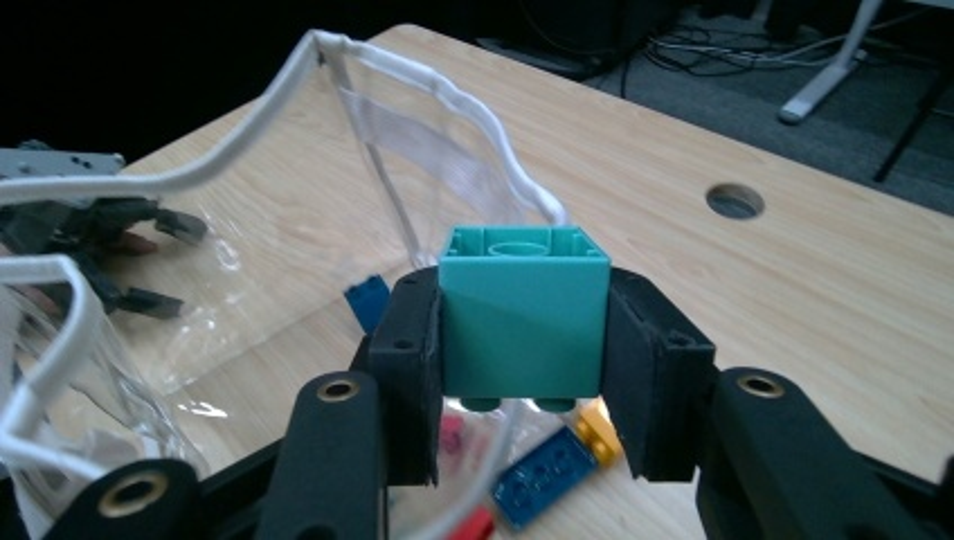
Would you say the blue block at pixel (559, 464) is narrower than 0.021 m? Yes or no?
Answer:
no
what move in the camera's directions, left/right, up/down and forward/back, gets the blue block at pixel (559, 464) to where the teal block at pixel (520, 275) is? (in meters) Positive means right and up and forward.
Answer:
[-0.042, +0.117, -0.207]
